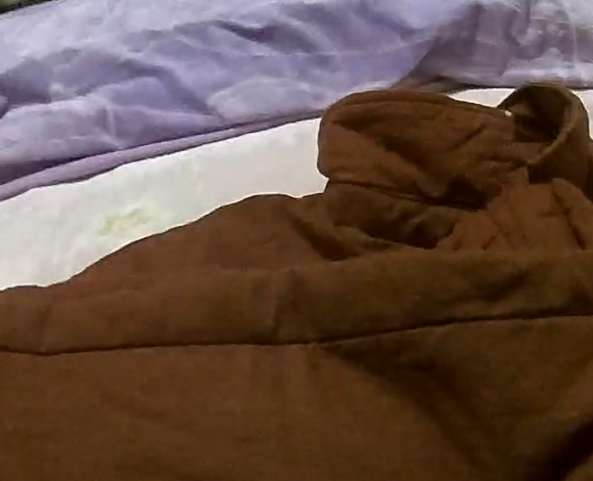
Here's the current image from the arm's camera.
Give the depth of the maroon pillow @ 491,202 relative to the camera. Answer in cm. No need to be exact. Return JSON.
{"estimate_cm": null}
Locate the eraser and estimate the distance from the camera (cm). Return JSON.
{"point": null, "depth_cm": null}
The spot at pixel 18,121 — depth in cm? No need to be exact. Return JSON.
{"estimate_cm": 44}
Where in the image do you see the brown padded jacket, and how far from the camera (in cm)? Return JSON.
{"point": [177, 407], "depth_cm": 15}
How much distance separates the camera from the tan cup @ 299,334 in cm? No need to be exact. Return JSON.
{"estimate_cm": null}
